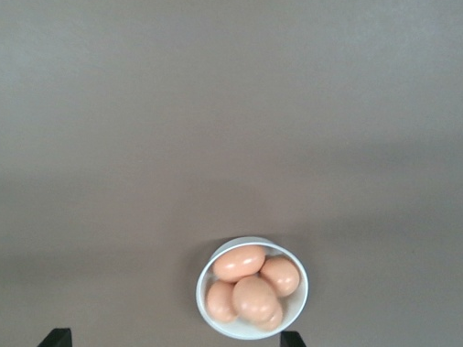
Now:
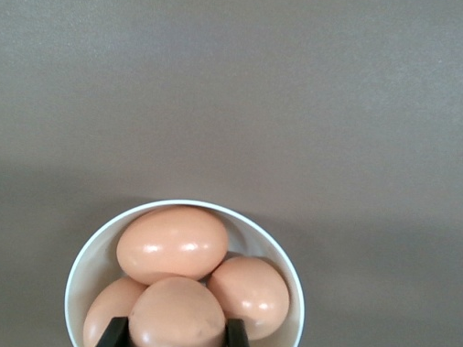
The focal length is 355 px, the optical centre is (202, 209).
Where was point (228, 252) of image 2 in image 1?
[265, 257]
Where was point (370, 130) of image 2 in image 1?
[322, 180]
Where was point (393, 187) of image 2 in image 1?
[341, 204]
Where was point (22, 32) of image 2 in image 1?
[139, 175]
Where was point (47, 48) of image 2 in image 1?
[152, 180]
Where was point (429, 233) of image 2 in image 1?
[365, 222]
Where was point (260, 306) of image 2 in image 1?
[286, 280]
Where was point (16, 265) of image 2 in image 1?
[156, 288]
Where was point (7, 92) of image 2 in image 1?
[136, 205]
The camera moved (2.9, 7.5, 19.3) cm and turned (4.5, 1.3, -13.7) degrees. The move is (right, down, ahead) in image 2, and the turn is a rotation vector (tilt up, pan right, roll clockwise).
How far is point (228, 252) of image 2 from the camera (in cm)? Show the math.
In image 1: (265, 257)
Lens distortion: small
Corrected for the turn = (265, 257) rotated by (-4.5, -1.3, 13.7) degrees = (241, 298)
Disparity in y = 298 - 252 = 46 px
Pixels from centre = 298 - 209 = 89 px
Depth = (focal length * move down - pixels from centre * move ahead) / disparity = (355 * 7.5 - 89 * 19.3) / 46 = (2662.5 - 1717.7) / 46 = 944.8 / 46 = 20.5 cm
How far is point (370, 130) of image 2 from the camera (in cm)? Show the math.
In image 1: (322, 180)
Lens distortion: small
Corrected for the turn = (322, 180) rotated by (-4.5, -1.3, 13.7) degrees = (313, 236)
Disparity in y = 236 - 130 = 106 px
Pixels from centre = 236 - 209 = 27 px
Depth = (focal length * move down - pixels from centre * move ahead) / disparity = (355 * 7.5 - 27 * 19.3) / 106 = (2662.5 - 521.1) / 106 = 2141.4 / 106 = 20.2 cm
